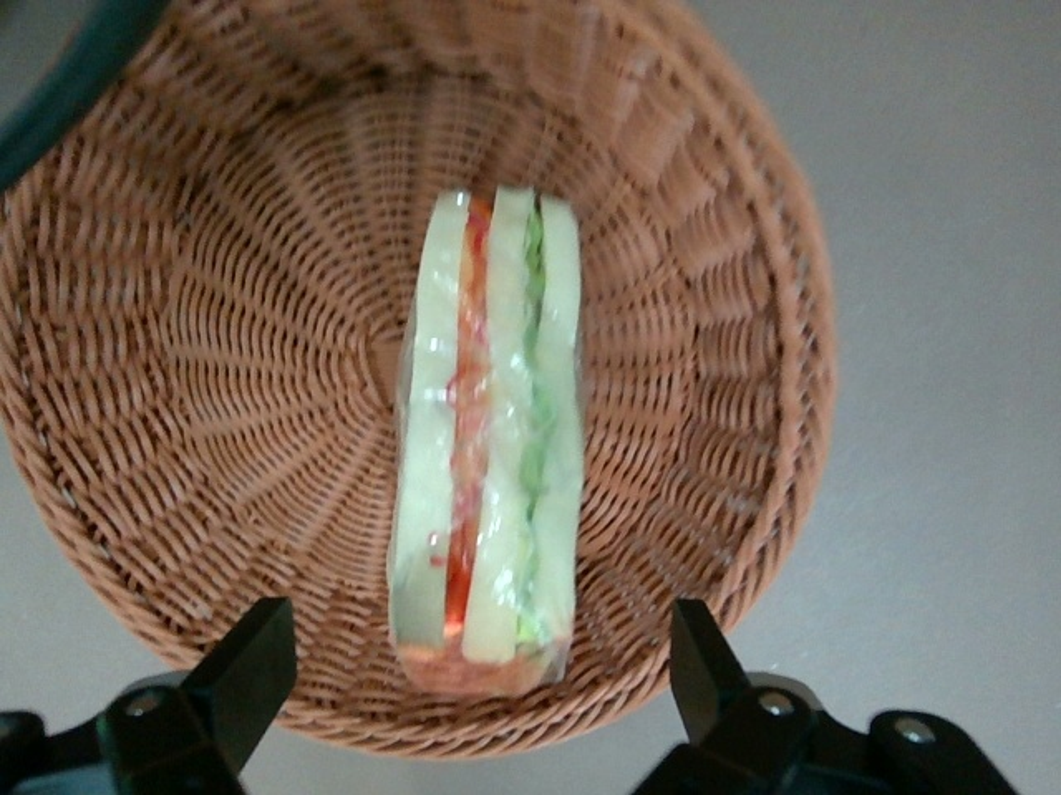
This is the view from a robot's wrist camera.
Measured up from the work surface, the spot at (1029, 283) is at 0 mm.
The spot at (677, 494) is 20 mm above the work surface.
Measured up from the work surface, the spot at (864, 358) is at 0 mm.
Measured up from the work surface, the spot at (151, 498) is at 28 mm.
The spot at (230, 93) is 23 mm above the work surface.
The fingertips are 115 mm off the work surface.
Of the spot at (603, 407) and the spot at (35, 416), the spot at (603, 407) is lower.
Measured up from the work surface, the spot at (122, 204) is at 27 mm.
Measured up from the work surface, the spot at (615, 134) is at 21 mm.
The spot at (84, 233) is 34 mm above the work surface.
